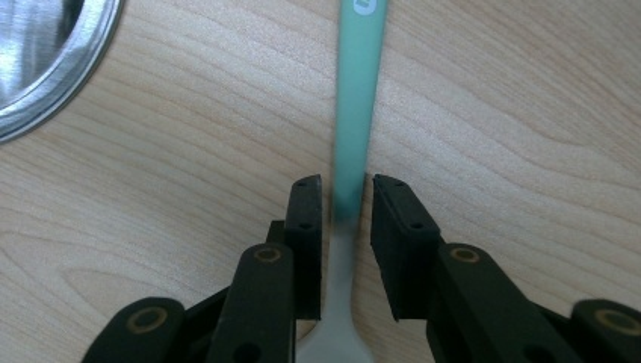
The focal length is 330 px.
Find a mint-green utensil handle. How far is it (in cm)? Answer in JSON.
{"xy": [353, 161], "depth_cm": 10.5}
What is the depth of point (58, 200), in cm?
11.7
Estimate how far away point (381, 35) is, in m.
0.10
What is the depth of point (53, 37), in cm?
10.7
